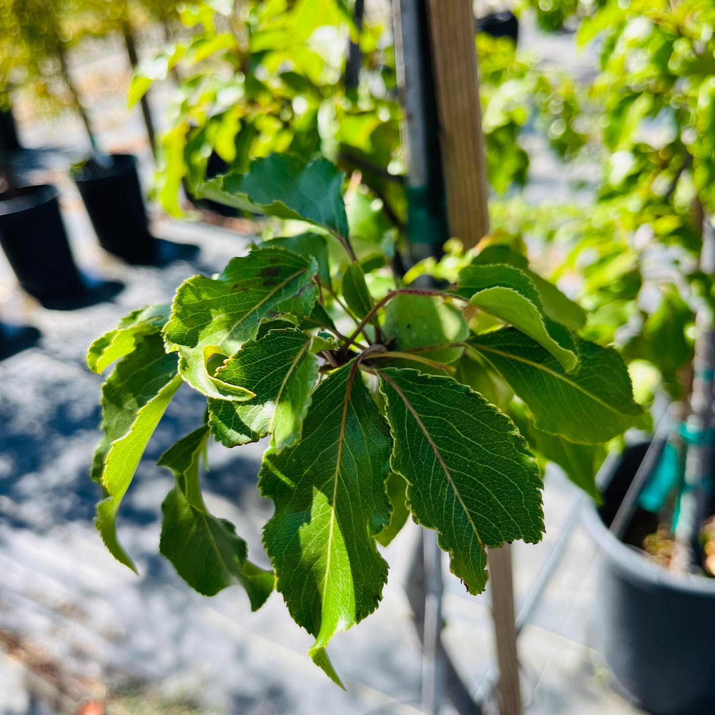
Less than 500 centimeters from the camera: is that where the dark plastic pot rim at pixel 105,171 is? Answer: Yes
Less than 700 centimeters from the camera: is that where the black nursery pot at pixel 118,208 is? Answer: Yes
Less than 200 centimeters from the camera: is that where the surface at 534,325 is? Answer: Yes
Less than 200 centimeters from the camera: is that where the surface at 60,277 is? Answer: No
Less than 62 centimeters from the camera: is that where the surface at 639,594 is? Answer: No
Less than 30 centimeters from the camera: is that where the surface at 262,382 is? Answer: No
